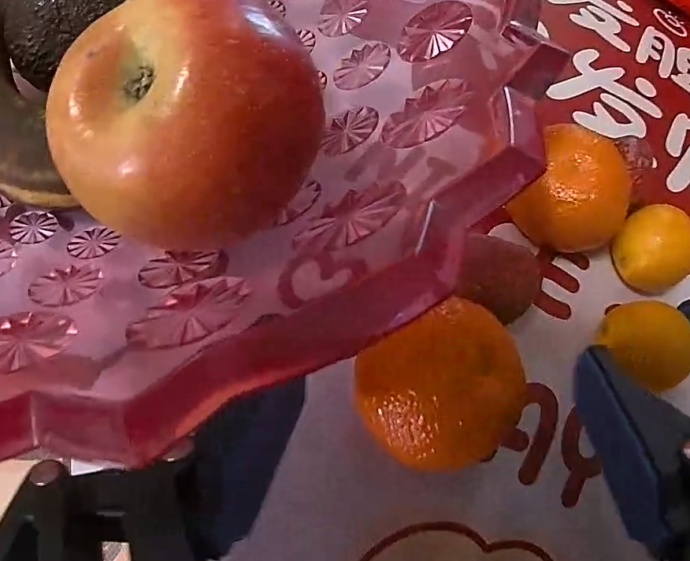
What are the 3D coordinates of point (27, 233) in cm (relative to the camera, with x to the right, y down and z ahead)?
(-10.9, -1.2, 13.8)

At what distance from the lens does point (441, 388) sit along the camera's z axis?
4.25 inches

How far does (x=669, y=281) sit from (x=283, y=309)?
145mm

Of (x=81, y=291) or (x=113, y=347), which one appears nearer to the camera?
(x=113, y=347)

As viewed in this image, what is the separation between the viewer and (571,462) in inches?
5.38

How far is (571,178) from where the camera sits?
14.3 centimetres

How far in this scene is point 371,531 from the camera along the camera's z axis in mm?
125

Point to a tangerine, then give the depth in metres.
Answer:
(437, 380), 0.108 metres

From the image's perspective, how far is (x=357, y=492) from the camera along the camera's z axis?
13.0 cm

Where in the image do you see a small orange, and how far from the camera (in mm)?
[646,344], 130 mm

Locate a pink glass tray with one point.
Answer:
(42, 404)

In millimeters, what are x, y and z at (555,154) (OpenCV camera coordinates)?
(69, -41, 145)

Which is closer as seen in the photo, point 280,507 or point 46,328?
point 46,328

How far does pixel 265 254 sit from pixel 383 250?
3.8cm

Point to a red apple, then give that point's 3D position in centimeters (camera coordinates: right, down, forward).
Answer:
(185, 112), at (-3.3, -3.2, 8.9)

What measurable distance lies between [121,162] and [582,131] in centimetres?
14.5

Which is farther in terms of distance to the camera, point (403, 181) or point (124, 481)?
point (403, 181)

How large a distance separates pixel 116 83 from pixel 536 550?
0.550 feet

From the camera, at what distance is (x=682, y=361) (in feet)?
0.42

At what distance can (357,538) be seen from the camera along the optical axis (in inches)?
4.87

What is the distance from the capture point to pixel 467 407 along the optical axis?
10.8 cm
